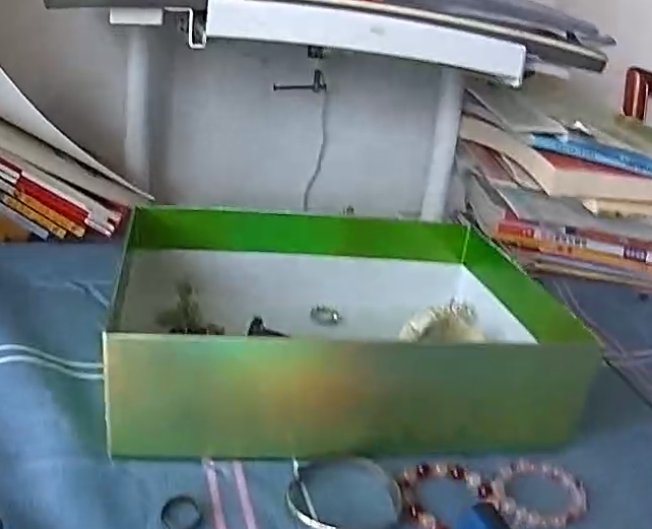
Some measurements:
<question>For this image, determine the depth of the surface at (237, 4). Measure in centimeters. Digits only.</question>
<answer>39.8</answer>
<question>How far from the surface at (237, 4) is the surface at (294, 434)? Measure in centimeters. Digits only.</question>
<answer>28.1</answer>
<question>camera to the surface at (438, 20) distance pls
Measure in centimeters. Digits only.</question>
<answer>44.2</answer>
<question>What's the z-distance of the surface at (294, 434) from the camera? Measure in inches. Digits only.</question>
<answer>12.3</answer>
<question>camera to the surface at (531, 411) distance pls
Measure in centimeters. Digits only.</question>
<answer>34.1</answer>
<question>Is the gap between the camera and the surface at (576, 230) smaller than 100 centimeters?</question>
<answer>Yes</answer>
